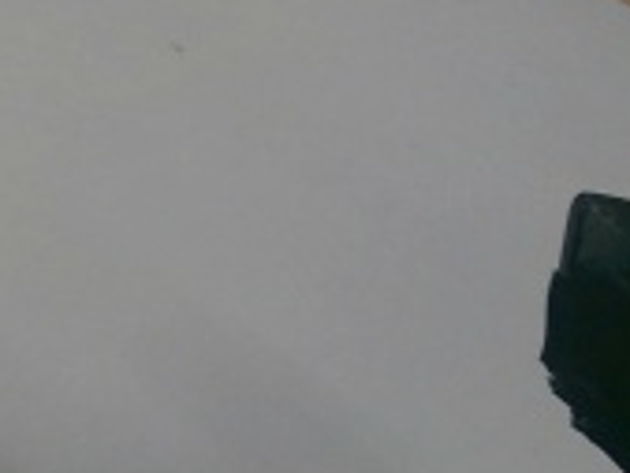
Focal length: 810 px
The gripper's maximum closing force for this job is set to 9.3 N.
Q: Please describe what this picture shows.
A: The picture shows a plain, pale grey-white surface with a small faint speck near the upper left and a dark, rough-edged shape entering from the right edge.
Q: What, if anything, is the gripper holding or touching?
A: Nothing that can be seen.
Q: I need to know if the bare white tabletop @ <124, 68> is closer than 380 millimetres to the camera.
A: yes
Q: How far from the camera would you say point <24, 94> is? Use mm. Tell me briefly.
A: Point <24, 94> sits 207 millimetres from the camera.
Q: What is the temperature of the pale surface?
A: The temperature of the surface cannot be determined from the photo.
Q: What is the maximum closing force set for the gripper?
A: 9.3 N
